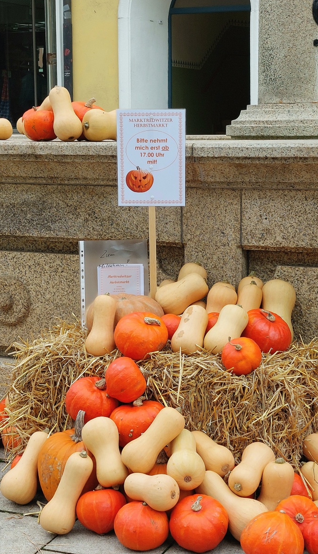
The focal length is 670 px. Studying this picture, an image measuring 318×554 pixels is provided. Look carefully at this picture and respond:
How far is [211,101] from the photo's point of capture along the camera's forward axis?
1267 cm

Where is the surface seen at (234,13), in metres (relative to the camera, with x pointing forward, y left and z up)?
(13.02, -1.46, 5.11)

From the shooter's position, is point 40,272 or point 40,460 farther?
point 40,272

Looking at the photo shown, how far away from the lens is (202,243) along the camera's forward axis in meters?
3.56

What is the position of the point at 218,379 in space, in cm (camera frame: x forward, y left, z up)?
(284, -25, -44)

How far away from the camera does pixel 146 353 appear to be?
115 inches

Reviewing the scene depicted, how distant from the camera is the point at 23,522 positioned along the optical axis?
2.73 m

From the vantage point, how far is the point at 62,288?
3871mm

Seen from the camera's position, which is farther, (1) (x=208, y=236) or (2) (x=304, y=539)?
(1) (x=208, y=236)

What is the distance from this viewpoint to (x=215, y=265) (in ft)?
11.7

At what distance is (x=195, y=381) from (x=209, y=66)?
10.2 metres

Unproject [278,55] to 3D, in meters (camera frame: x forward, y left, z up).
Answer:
(3.86, -0.68, 1.27)

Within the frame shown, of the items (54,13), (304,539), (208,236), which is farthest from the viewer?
(54,13)

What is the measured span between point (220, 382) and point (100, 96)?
21.5 ft

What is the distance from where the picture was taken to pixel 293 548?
2.28 metres

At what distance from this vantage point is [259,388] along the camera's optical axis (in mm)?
2852

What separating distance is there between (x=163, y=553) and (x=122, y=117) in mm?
1919

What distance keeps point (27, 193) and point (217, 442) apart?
6.00 ft

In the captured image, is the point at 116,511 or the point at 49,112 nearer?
the point at 116,511

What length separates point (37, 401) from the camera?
124 inches

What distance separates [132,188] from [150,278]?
453 mm

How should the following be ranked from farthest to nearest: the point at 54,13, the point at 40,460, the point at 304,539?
1. the point at 54,13
2. the point at 40,460
3. the point at 304,539

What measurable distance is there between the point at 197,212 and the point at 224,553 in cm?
173
